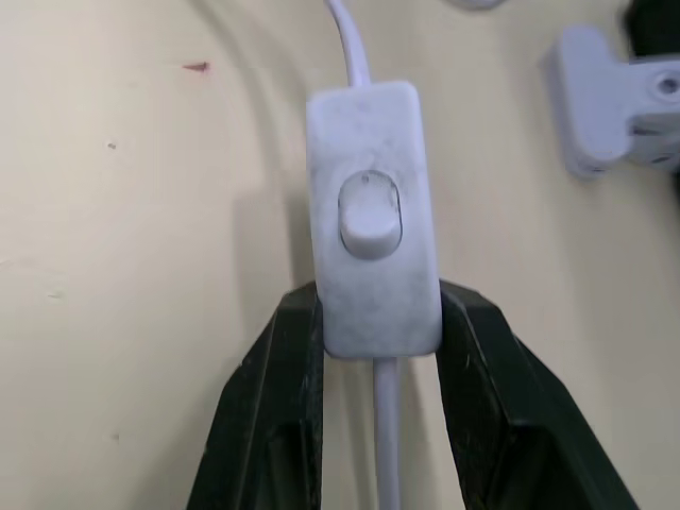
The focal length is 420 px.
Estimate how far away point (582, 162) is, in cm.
14.7
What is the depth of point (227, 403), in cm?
6.4
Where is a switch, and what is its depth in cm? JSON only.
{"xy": [371, 218], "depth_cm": 8.0}
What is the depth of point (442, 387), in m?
0.09
